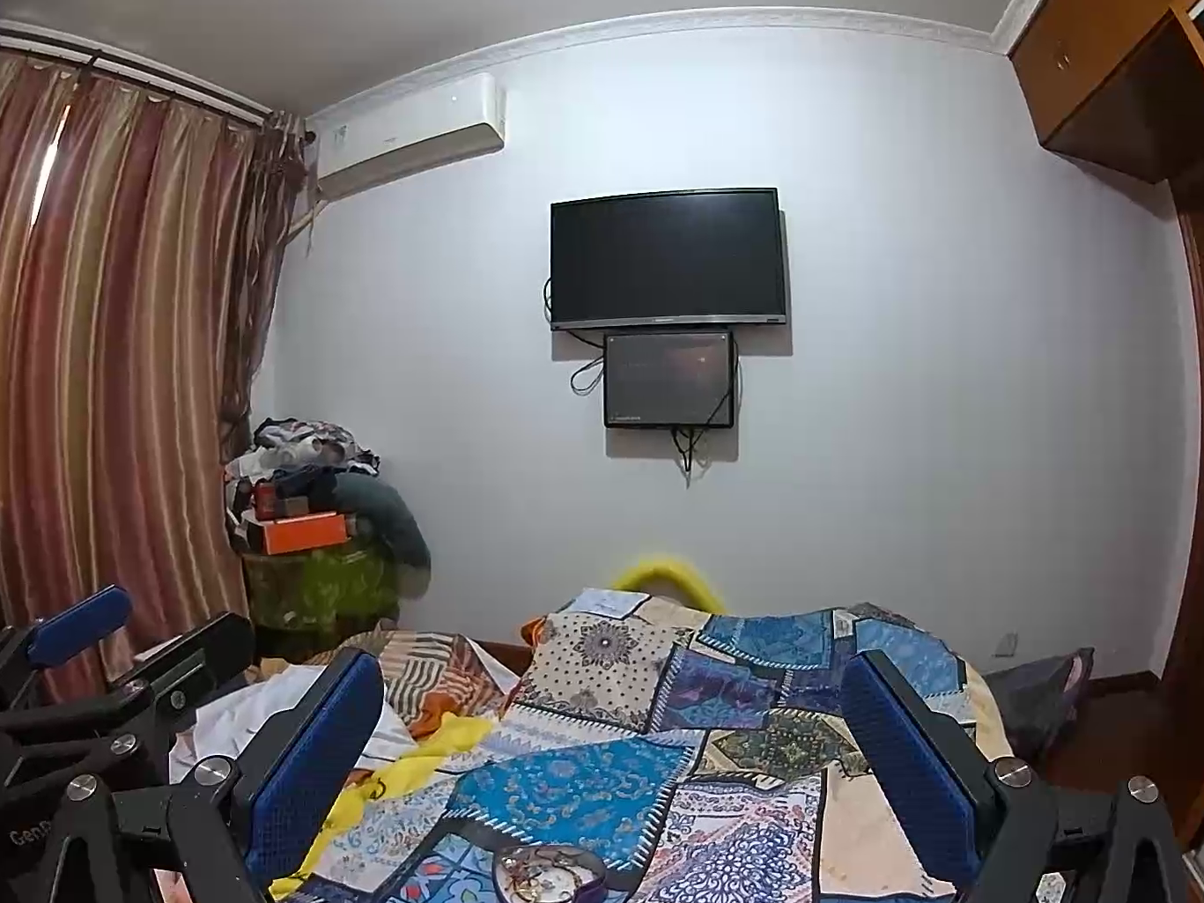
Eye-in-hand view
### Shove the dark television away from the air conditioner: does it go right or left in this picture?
right

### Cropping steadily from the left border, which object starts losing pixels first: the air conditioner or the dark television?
the air conditioner

